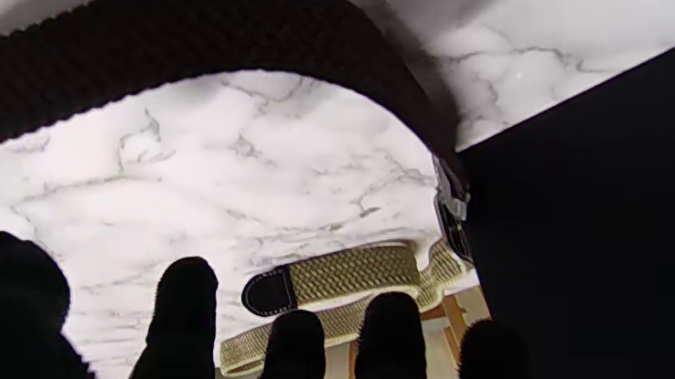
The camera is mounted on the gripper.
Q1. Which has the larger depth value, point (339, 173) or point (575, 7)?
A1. point (339, 173)

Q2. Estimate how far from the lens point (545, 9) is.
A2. about 17.7 centimeters

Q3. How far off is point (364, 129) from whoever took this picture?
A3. about 21.6 centimeters

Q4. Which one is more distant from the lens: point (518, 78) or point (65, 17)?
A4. point (518, 78)

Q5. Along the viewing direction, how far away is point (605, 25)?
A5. about 19.2 centimeters

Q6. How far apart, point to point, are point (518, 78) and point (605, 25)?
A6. about 3.1 centimeters

